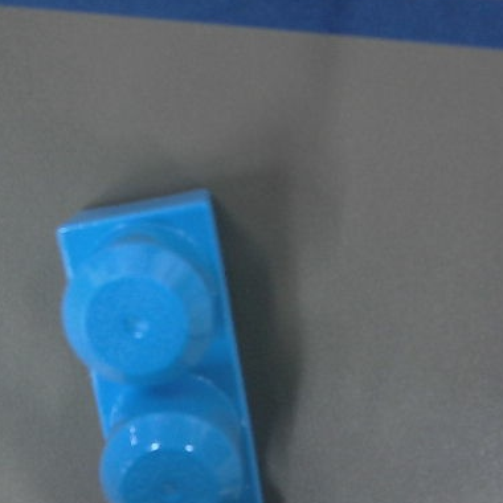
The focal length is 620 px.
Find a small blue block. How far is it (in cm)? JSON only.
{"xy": [144, 306], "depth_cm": 8.4}
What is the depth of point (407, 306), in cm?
12.3
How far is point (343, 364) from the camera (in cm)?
12.5
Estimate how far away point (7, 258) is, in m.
0.13
